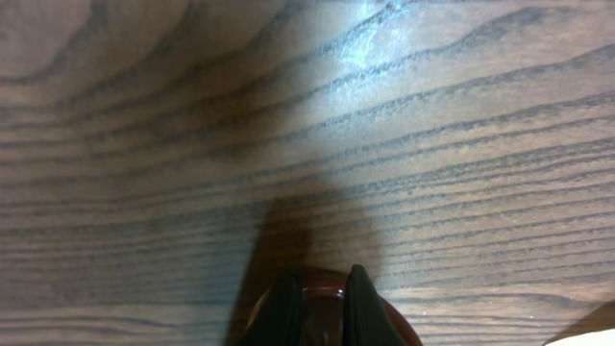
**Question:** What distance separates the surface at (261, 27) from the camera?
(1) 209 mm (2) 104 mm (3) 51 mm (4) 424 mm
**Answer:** (2) 104 mm

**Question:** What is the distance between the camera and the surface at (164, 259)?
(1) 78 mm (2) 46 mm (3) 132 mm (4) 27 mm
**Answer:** (3) 132 mm

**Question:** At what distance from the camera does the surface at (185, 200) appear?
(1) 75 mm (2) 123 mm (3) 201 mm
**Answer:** (2) 123 mm

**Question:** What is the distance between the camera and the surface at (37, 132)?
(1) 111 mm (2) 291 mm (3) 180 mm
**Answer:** (1) 111 mm

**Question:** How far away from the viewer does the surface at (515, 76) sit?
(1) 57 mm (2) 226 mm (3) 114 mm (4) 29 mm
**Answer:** (3) 114 mm

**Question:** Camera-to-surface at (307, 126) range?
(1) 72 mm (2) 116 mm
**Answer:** (2) 116 mm

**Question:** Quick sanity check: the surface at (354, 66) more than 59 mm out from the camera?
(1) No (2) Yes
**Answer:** (2) Yes

